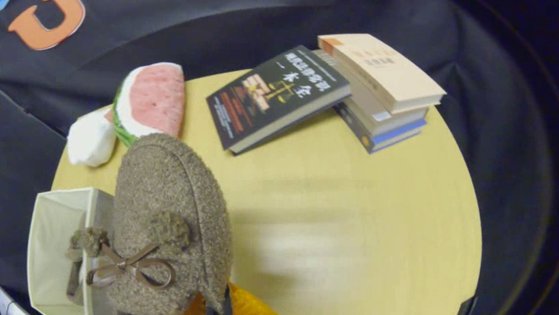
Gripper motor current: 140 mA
Query: the depth at the open cream fabric storage box at (x=55, y=260)? (in inches) Answer in a sentence.
Result: The camera sees the open cream fabric storage box at (x=55, y=260) at a depth of 8.0 in.
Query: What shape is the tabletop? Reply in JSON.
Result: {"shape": "round"}
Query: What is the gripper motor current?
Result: The gripper motor current is 140 mA.
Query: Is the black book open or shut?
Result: The black book is shut.
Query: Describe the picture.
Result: A yellowish table holds several books, a watermelon-slice plush, a white item and a pale storage bin, with a fuzzy brown item with a bow in the foreground.
Query: If you measured from the camera, how much farther would the surface at (x=45, y=127) be than the surface at (x=320, y=41)? (in inches) Answer in a sentence.
Result: Measured from the camera, the surface at (x=45, y=127) sits behind the surface at (x=320, y=41) by 4.8 in.
